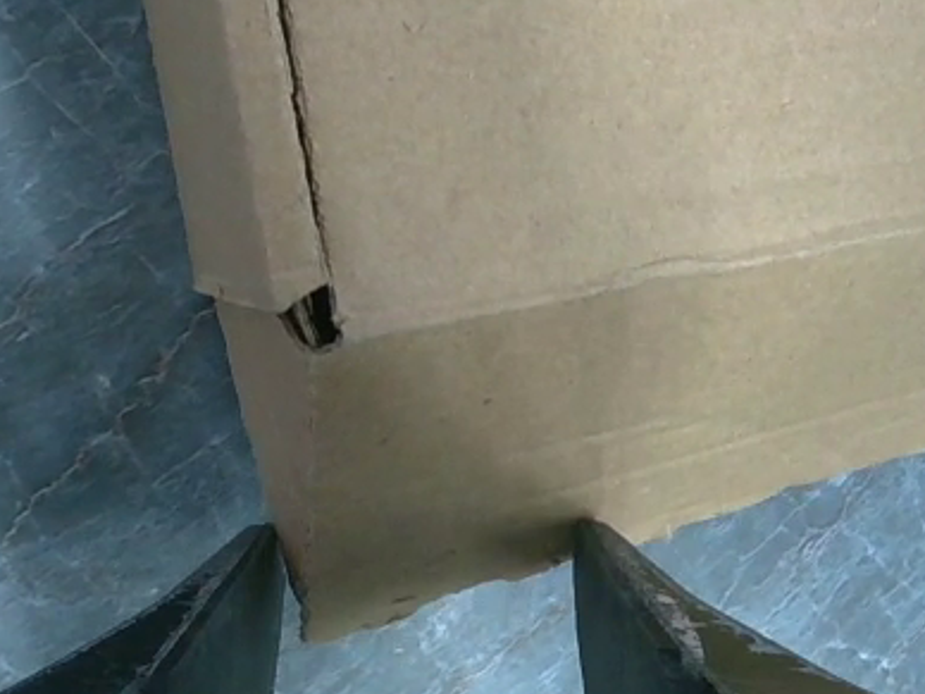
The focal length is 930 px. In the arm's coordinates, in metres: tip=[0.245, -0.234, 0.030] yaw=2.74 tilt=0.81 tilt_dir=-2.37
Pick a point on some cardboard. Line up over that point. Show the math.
Cardboard: pixel (642, 191)
Spot straight below the gripper: (417, 547)
Gap right in the image ≈ 0.013 m
Gap up in the image ≈ 0.052 m
Image right, in the arm's axes = (cos(yaw), sin(yaw)) = (cos(2.74), sin(2.74)) = (-0.920, 0.391)
Image up, in the arm's axes = (-sin(yaw), cos(yaw)) = (-0.391, -0.920)
Move = gap right × image right + gap up × image up = 0.013 × (-0.920, 0.391) + 0.052 × (-0.391, -0.920) = (-0.032, -0.043) m
Goal = tip + move = (0.245, -0.234) + (-0.032, -0.043) = (0.213, -0.277) m
Distance to move = √((-0.032)² + (-0.043)²) = 0.054 m
Lined up before moving (within 0.02 m)? 0.054 ≥ 0.02, so no
